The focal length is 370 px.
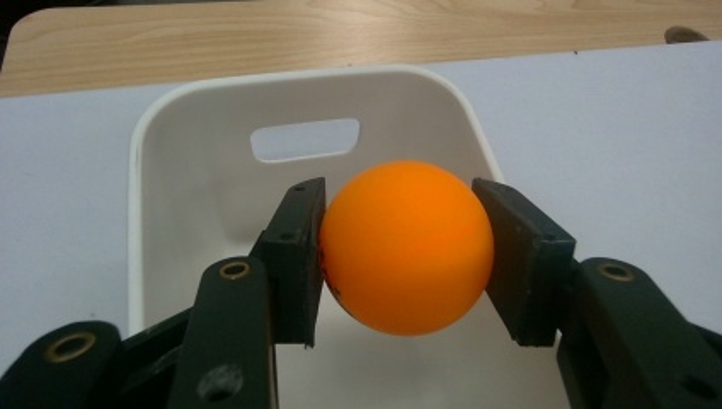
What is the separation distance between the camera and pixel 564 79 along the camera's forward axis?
0.270 m

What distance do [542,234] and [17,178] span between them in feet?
0.794

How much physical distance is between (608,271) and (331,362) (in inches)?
5.03

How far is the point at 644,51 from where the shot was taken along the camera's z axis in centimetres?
29.3

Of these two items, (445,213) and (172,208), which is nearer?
(445,213)

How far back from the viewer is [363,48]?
29.1cm

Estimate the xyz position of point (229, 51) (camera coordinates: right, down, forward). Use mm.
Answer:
(-98, -113, 272)

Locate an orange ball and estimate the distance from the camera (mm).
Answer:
[406,247], 78 mm

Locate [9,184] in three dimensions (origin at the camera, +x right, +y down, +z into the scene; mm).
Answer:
(-179, -10, 186)

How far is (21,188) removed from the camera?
0.611 ft

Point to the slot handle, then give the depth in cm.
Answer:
(303, 138), 22.0 cm

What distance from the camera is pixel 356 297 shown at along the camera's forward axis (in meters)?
0.083

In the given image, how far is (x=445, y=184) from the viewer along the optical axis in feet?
0.284

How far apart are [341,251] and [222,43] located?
25.2cm

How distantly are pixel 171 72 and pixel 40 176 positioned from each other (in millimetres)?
108

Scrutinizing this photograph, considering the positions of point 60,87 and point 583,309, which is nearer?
point 583,309

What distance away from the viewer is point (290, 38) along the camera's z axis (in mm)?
286

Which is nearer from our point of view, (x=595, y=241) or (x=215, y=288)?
(x=215, y=288)

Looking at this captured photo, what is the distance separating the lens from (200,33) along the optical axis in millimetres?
276
